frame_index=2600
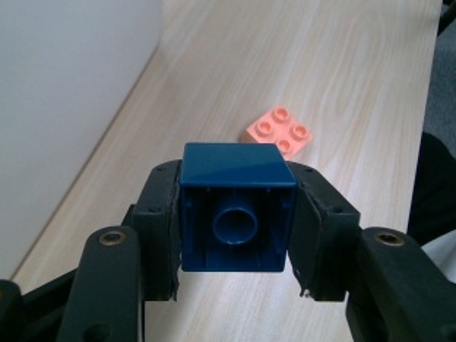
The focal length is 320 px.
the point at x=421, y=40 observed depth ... 29 cm
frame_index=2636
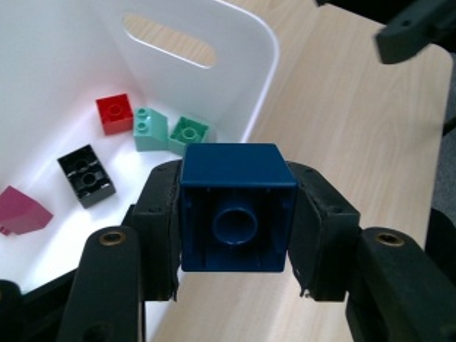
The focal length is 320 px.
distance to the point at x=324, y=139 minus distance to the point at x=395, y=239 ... 29 cm
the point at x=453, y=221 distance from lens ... 106 cm
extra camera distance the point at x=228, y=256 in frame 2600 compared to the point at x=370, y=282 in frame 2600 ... 3 cm
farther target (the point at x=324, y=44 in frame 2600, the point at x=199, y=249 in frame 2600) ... the point at x=324, y=44 in frame 2600
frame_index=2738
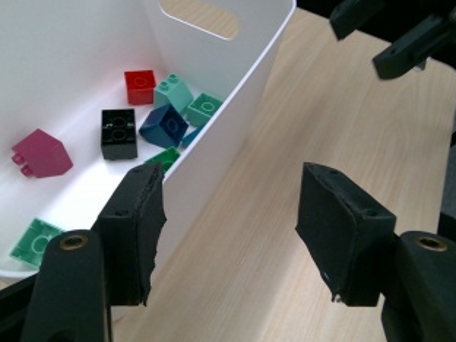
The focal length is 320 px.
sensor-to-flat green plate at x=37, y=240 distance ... 22 cm
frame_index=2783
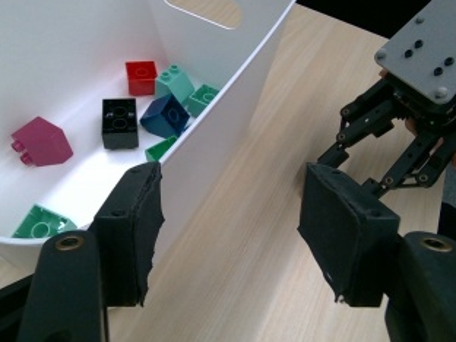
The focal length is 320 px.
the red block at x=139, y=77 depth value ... 33 cm
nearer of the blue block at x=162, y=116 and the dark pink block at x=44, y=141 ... the dark pink block
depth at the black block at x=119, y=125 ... 29 cm
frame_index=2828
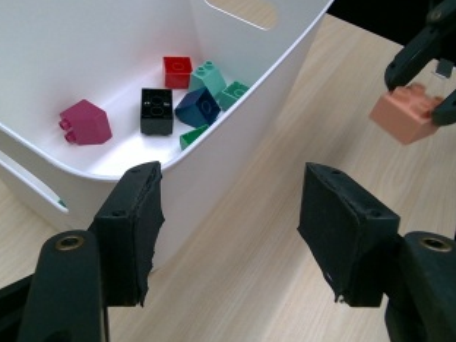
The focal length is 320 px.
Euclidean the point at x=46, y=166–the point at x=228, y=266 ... 17 cm
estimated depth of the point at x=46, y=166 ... 13 cm
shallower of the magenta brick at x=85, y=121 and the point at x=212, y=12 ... the magenta brick at x=85, y=121
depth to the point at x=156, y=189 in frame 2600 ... 8 cm
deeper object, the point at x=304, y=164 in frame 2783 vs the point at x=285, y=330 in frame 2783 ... the point at x=304, y=164 in frame 2783
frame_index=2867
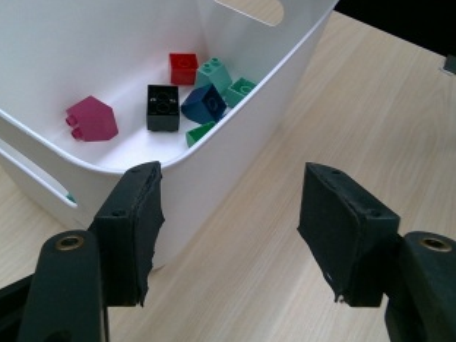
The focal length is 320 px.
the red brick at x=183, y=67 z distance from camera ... 35 cm
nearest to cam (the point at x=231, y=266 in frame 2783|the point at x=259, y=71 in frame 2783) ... the point at x=259, y=71 in frame 2783
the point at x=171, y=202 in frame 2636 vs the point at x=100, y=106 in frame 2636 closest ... the point at x=171, y=202 in frame 2636
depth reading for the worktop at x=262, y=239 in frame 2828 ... 28 cm
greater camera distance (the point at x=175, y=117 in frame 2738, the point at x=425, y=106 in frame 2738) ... the point at x=425, y=106 in frame 2738
